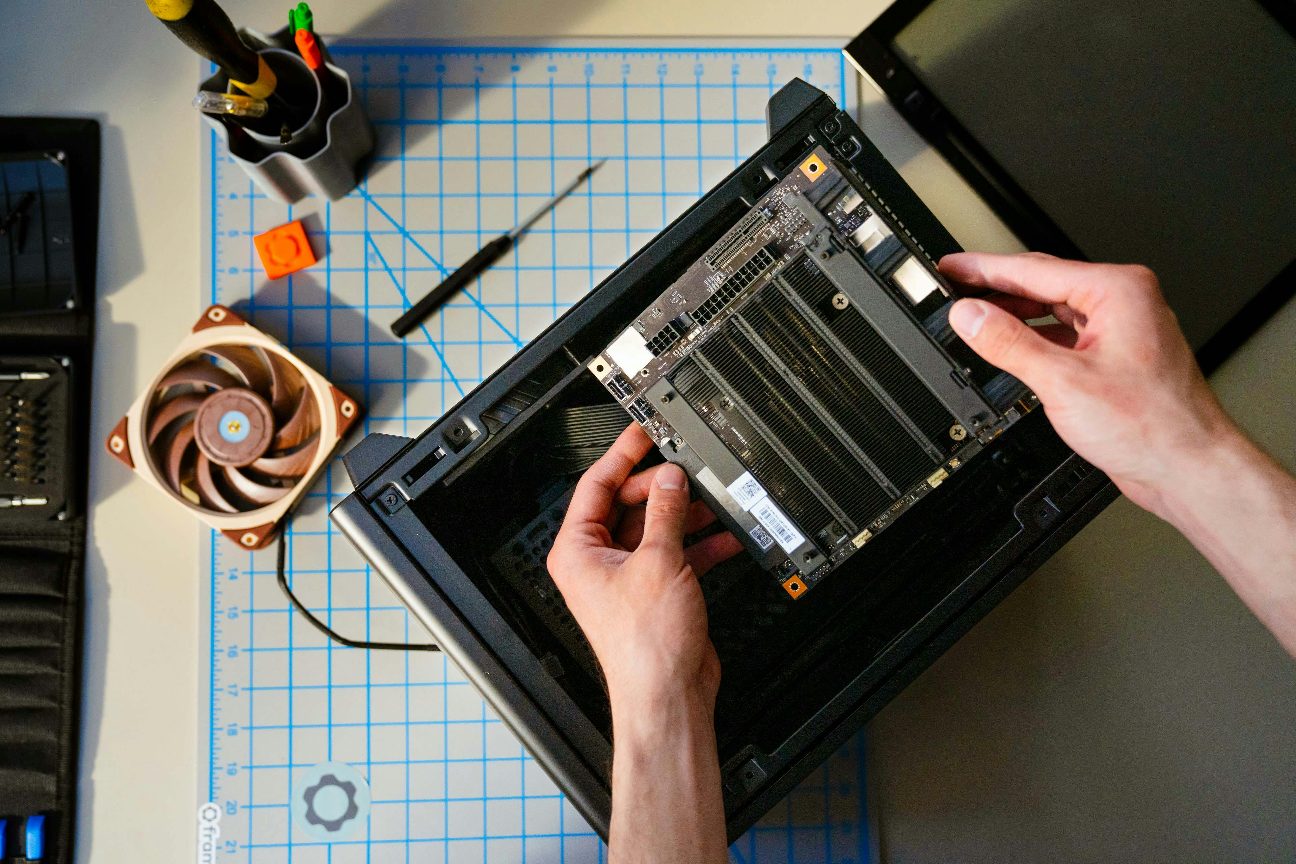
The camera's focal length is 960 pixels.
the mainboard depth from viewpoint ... 47.9 centimeters
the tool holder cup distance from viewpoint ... 59.2 centimeters
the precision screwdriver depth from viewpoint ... 66.1 centimeters
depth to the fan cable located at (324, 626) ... 64.8 centimeters
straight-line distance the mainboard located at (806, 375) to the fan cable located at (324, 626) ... 37.7 centimeters
